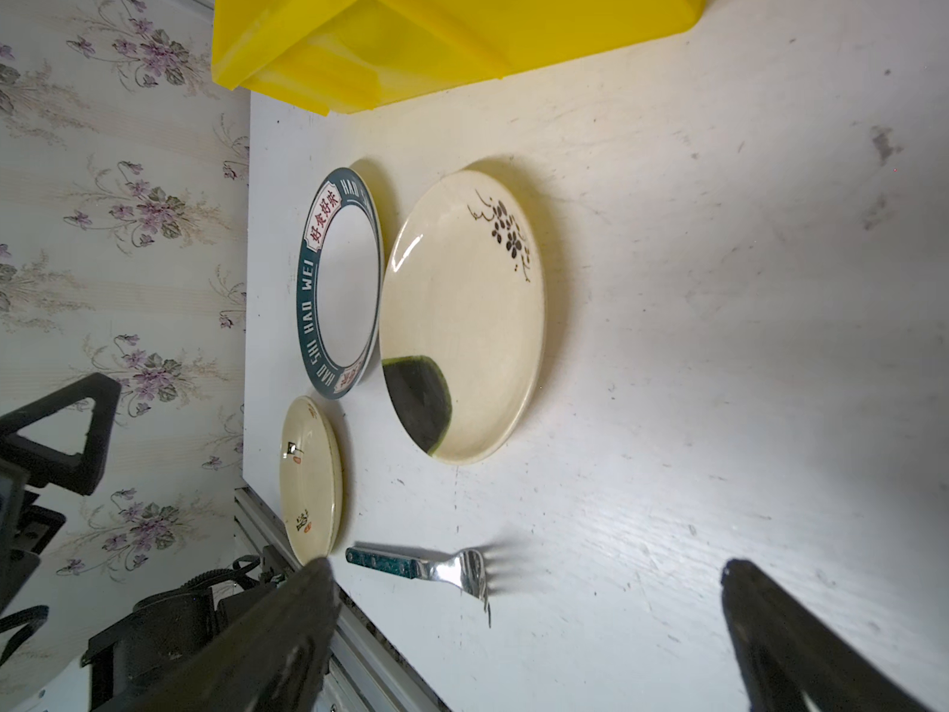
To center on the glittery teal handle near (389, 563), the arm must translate left.
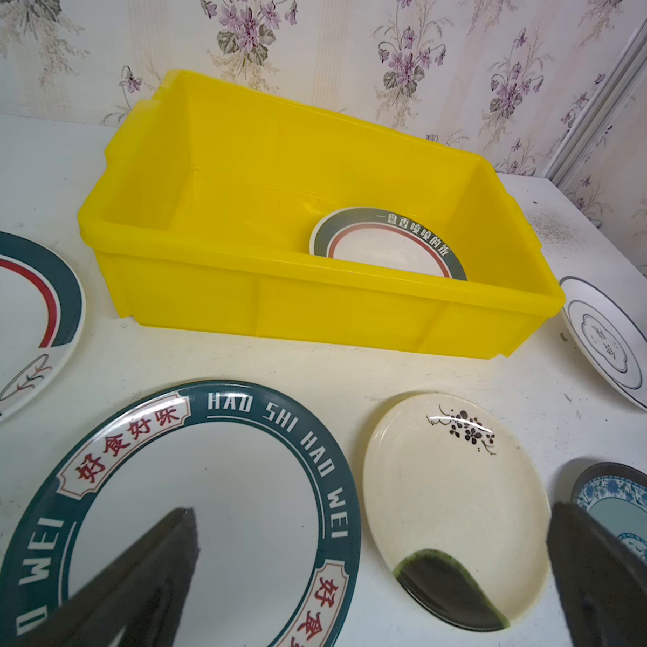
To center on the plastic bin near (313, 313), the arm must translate left.
